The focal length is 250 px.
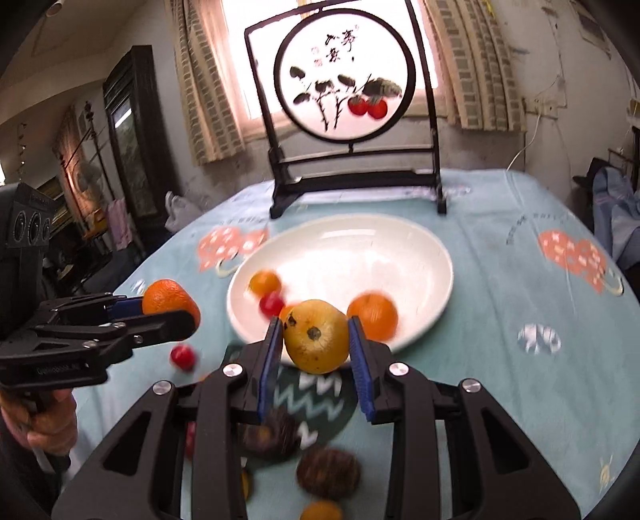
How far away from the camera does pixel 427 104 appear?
0.350m

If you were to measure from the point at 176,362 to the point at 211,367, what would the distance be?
41 mm

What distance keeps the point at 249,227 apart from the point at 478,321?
43.5cm

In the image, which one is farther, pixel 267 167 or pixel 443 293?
pixel 267 167

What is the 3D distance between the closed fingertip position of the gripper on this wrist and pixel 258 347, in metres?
0.042

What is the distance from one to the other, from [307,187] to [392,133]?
2.172 ft

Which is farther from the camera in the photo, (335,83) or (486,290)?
(335,83)

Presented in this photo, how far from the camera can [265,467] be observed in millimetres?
135

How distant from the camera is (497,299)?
0.206m

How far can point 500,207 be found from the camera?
350 millimetres

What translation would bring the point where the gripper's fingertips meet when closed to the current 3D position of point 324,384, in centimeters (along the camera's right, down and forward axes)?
(0.5, 6.9, 6.3)

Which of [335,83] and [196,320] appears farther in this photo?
[335,83]

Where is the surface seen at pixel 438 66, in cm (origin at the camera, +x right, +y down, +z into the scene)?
(48.7, -78.0, 66.1)

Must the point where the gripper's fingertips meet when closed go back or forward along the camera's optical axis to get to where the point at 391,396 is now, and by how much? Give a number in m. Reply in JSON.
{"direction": "back", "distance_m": 0.061}

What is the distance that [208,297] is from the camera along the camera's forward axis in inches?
12.90

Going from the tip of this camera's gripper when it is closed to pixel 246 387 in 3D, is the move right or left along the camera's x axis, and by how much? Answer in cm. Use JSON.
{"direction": "left", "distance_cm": 2.5}

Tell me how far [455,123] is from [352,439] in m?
1.023

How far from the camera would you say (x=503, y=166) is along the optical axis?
0.795 meters

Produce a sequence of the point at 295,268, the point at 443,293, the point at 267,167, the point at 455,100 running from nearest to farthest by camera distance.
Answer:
the point at 443,293 < the point at 295,268 < the point at 455,100 < the point at 267,167

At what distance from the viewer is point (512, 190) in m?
0.392

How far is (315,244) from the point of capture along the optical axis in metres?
0.372

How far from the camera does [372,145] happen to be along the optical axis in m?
0.996

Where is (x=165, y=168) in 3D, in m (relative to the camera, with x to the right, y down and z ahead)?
(-1.008, -0.621, 1.332)

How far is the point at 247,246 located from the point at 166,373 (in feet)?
0.849

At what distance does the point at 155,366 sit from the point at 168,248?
331 millimetres

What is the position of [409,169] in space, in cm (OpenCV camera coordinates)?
(18.5, -18.5, 44.6)

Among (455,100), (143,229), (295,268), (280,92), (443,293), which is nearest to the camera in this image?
(443,293)
